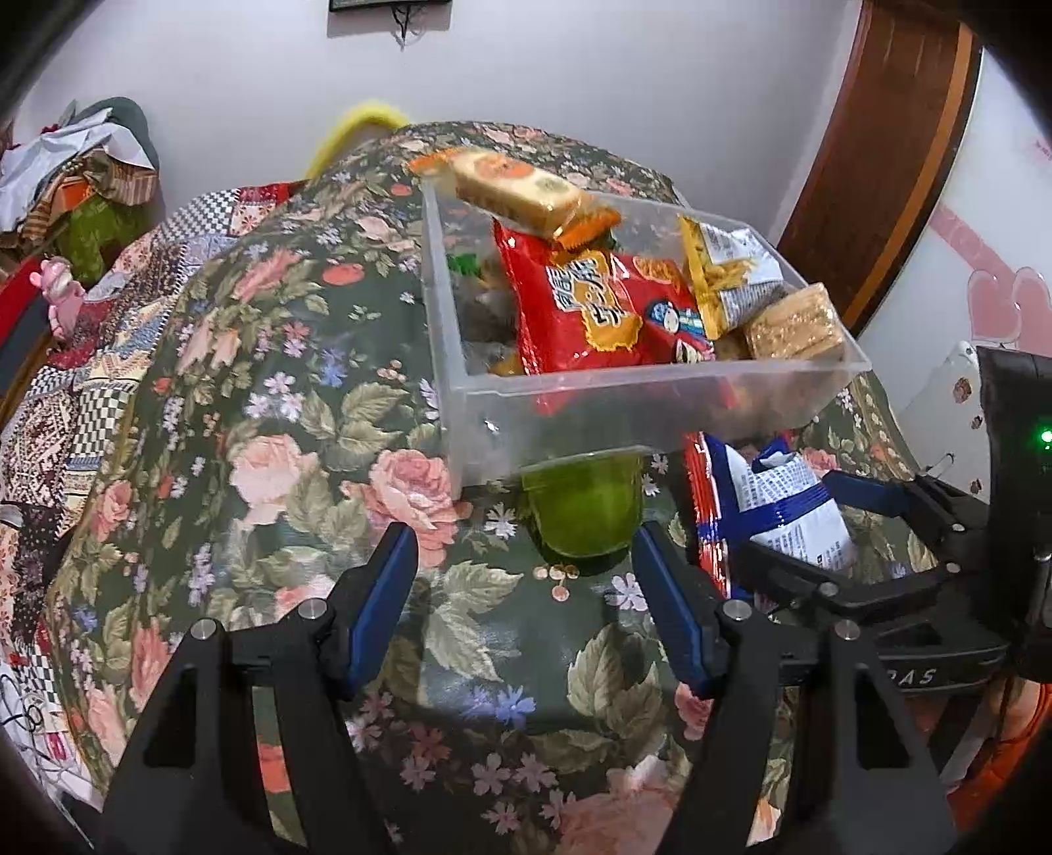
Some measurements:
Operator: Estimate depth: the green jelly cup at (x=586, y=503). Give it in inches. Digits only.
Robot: 6
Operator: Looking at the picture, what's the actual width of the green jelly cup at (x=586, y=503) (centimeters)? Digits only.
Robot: 4
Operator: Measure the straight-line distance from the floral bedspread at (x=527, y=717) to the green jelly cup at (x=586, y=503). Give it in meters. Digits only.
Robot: 0.08
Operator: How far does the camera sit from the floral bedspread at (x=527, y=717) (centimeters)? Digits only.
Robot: 12
